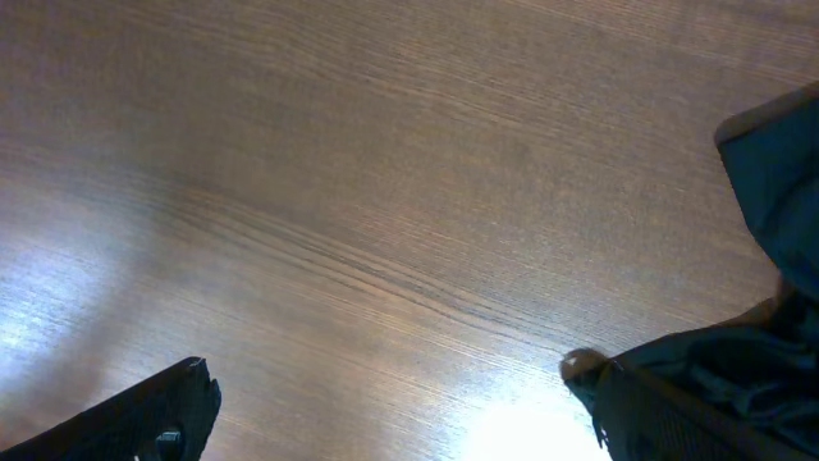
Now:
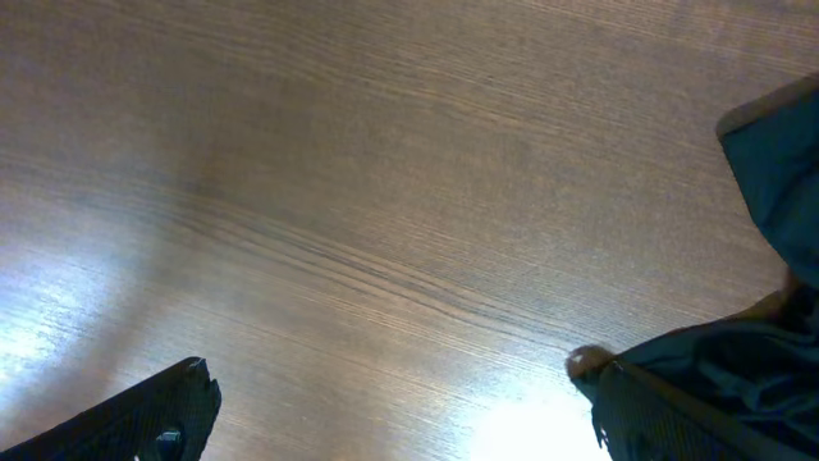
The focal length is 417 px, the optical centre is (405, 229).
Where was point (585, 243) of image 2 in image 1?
[582, 247]
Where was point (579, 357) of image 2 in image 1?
[572, 360]
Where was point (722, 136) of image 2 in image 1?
[720, 143]
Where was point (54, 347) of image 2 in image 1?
[46, 339]
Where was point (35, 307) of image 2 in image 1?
[27, 299]
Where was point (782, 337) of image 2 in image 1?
[774, 344]
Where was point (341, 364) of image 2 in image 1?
[335, 362]
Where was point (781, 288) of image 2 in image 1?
[774, 296]
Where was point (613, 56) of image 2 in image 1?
[614, 61]
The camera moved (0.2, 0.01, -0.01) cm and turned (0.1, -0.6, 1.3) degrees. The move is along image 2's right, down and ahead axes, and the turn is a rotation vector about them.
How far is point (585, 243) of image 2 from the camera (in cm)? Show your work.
Same point in image 1: (582, 247)
Lens distortion: small
With the camera's turn undone = (582, 247) rotated by (-0.1, 0.6, -1.3) degrees = (588, 244)
Parallax in x = 588 - 585 = 3 px, too small to triangulate
Estimated depth: about 35.9 cm
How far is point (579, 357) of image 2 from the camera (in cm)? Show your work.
Same point in image 1: (572, 360)
Lens distortion: small
With the camera's turn undone = (572, 360) rotated by (-0.1, 0.6, -1.3) degrees = (580, 357)
Parallax in x = 580 - 579 = 1 px, too small to triangulate
Estimated depth: about 36.8 cm
